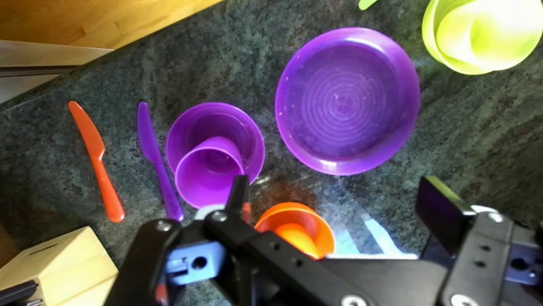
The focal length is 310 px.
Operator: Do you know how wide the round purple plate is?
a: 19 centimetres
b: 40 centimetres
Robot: a
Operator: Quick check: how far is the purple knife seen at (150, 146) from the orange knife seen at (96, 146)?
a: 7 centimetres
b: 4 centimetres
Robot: a
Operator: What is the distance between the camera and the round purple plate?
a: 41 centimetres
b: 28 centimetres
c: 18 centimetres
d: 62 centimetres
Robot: a
